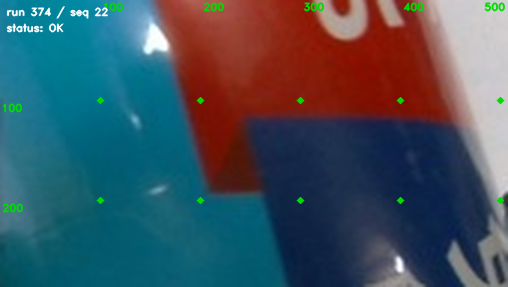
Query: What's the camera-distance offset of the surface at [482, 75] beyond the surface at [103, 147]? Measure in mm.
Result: 80 millimeters
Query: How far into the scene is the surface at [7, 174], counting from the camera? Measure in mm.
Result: 59 millimeters
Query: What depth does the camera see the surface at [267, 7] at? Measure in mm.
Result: 56 millimeters
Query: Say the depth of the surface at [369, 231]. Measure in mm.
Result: 56 millimeters
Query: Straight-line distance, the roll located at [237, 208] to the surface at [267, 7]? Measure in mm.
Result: 17 millimeters
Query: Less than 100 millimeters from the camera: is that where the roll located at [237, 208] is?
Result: yes
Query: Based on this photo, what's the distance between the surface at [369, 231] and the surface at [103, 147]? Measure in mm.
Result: 24 millimeters
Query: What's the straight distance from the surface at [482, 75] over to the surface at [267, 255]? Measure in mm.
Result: 95 millimeters
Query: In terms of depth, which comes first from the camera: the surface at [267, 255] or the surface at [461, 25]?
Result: the surface at [267, 255]
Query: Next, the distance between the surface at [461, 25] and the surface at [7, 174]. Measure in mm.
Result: 102 millimeters
